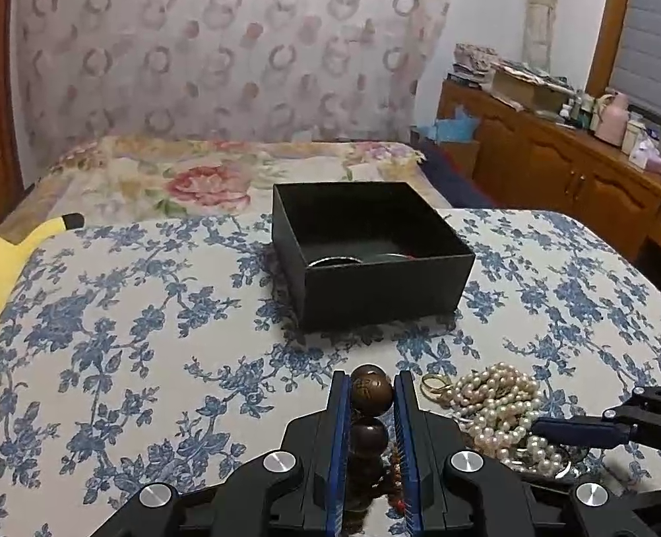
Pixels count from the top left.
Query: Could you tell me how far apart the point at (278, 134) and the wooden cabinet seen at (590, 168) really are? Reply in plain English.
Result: That's roughly 157 cm.
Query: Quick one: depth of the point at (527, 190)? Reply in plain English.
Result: Approximately 166 cm.
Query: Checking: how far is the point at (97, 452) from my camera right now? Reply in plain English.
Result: Maybe 18 cm.
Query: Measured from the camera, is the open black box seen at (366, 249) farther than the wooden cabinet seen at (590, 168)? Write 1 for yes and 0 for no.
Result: 0
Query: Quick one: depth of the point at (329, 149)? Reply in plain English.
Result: 145 cm, roughly.
